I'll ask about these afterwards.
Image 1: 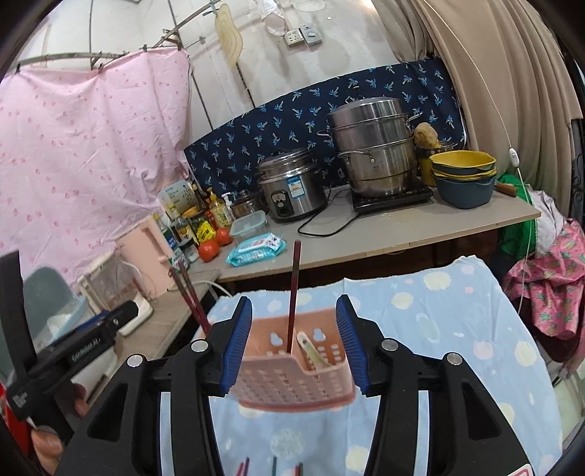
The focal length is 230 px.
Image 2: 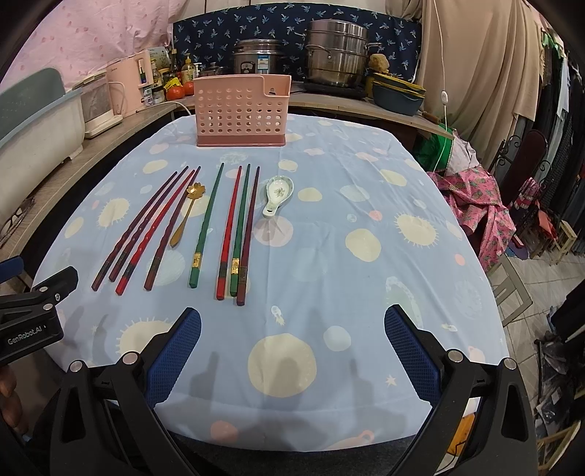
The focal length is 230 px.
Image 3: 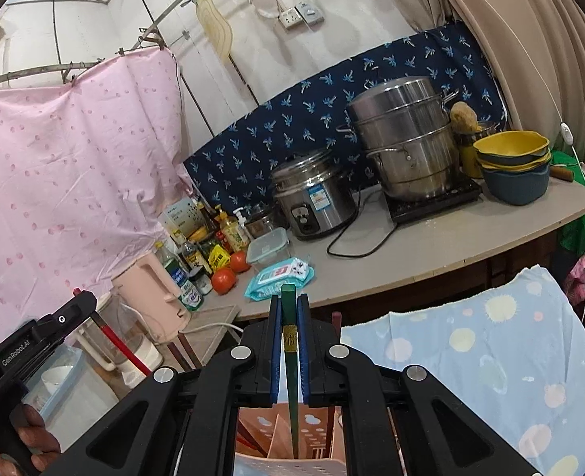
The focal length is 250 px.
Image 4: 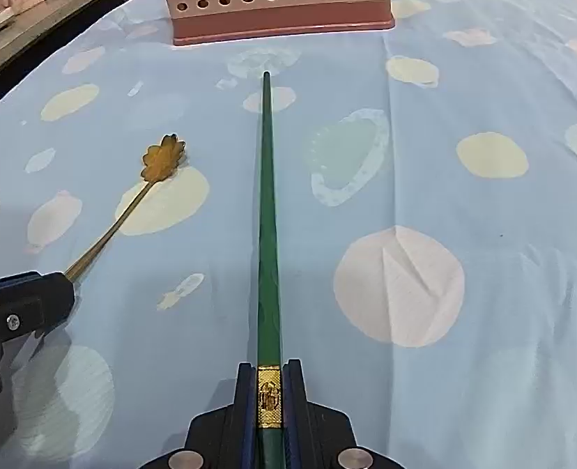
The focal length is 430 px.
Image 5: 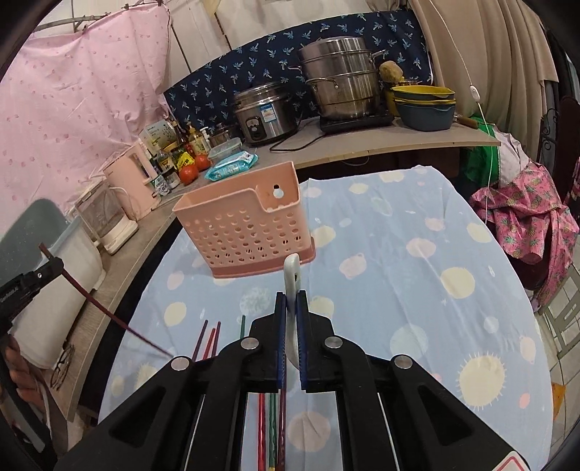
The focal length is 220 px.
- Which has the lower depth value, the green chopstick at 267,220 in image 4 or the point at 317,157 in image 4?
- the green chopstick at 267,220 in image 4
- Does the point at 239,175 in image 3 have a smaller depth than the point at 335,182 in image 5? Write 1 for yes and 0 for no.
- 0
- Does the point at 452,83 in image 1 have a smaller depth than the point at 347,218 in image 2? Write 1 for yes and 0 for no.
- 0
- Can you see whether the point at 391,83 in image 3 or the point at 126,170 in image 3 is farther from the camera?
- the point at 126,170 in image 3
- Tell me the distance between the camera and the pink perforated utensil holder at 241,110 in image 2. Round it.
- 36 cm
